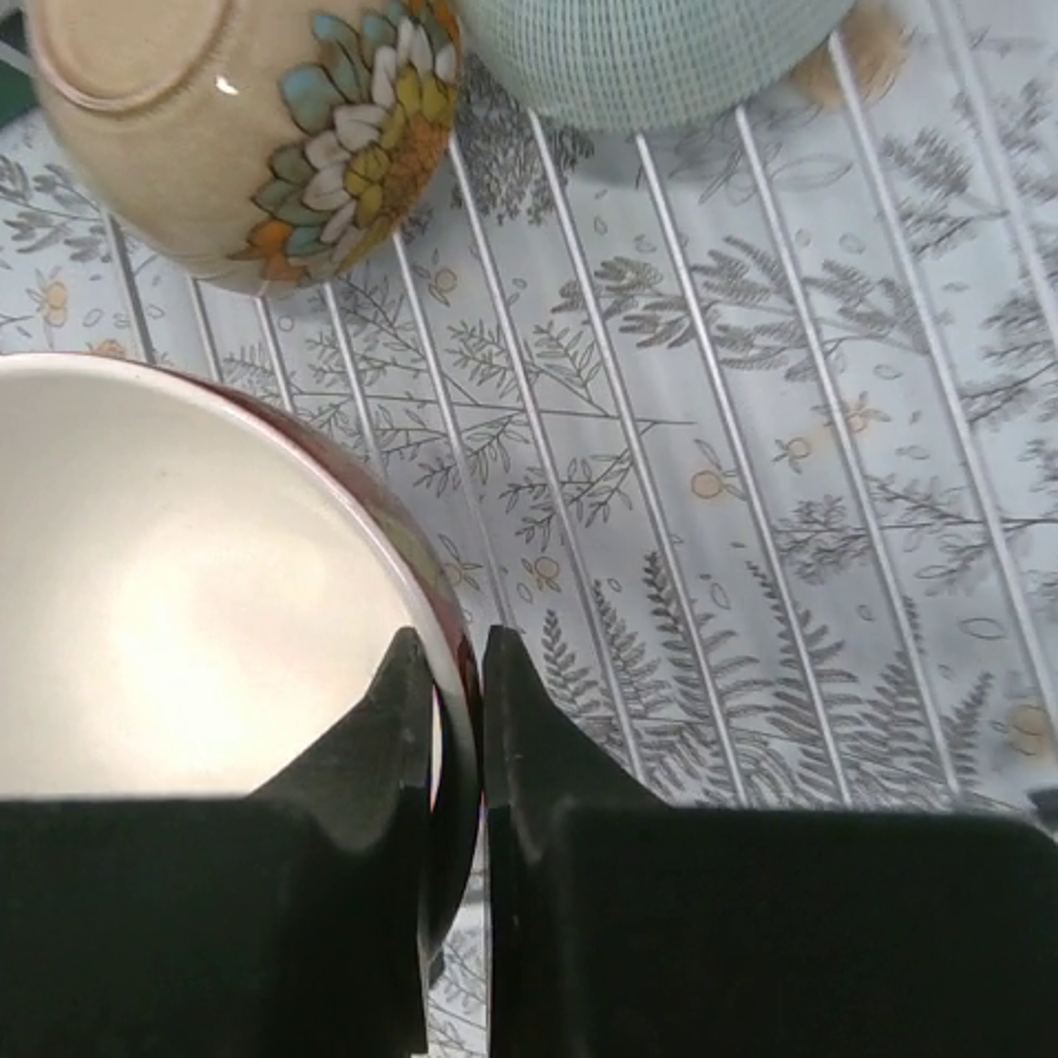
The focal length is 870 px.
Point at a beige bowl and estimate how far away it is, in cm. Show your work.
Position in the image: (261, 135)
Endpoints: (65, 145), (445, 145)
Size in pixels = 445 - 65 = 380 px
True size ~ 9.4 cm
Distance = focal length * true size / size in pixels = 870 * 9.4 / 380 = 21.5 cm
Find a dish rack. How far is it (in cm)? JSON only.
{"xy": [935, 632], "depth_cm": 23.6}
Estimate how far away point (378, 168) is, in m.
0.218
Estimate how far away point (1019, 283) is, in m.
0.225
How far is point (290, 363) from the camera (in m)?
0.306
